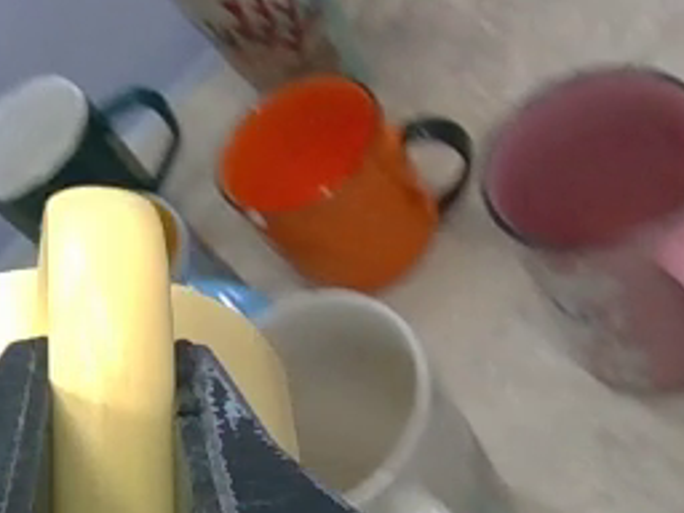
Is the handle at pixel x=113, y=372 at less than 25 cm from the camera?
yes
Compare pixel x=423, y=54 with pixel x=650, y=223: which one is closer to the camera? Answer in a sentence.
Pixel x=650, y=223 is the nearer one.
What is the depth value of pixel x=490, y=172? Tell me briefly.
47.6 cm or so.
Which is farther away in this picture, pixel x=623, y=86 or pixel x=418, y=276? Answer in a sentence.
Pixel x=418, y=276 is further.
